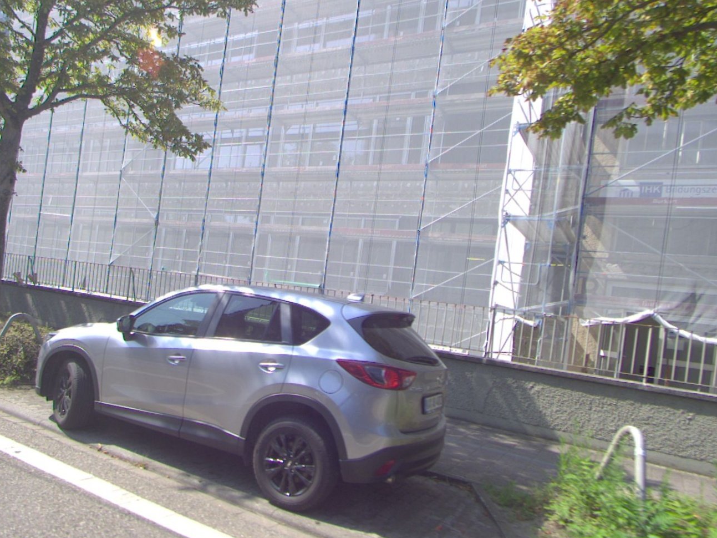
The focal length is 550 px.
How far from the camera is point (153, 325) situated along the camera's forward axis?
4.91 metres

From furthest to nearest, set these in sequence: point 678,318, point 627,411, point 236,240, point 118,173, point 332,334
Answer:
point 118,173 → point 236,240 → point 678,318 → point 627,411 → point 332,334

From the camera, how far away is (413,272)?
16.9m

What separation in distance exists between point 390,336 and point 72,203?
27192 mm

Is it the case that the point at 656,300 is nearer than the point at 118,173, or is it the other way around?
the point at 656,300

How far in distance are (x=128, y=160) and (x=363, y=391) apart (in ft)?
72.6

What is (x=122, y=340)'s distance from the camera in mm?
5028

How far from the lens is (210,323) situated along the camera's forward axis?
186 inches

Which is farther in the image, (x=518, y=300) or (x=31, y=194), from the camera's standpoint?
(x=31, y=194)

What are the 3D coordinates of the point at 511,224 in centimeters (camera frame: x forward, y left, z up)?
(1323, -348, 97)

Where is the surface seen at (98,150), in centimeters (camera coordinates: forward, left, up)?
(2405, 1183, 519)

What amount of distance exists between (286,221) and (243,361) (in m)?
15.0

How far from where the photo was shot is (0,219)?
8.04 meters

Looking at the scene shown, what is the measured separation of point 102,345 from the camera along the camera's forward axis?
514cm

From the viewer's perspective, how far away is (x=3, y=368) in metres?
6.72

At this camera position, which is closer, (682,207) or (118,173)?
(682,207)

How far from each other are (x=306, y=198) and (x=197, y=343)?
16.5 meters

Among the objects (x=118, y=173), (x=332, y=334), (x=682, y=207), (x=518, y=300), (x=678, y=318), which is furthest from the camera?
(x=118, y=173)

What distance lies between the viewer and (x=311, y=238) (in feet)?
61.1

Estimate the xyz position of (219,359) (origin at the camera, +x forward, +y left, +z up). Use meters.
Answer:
(4.50, 1.17, -0.74)

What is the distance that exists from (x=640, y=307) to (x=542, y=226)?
2.52m

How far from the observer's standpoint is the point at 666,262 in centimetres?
1245

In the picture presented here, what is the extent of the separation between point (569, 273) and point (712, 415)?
5334 millimetres
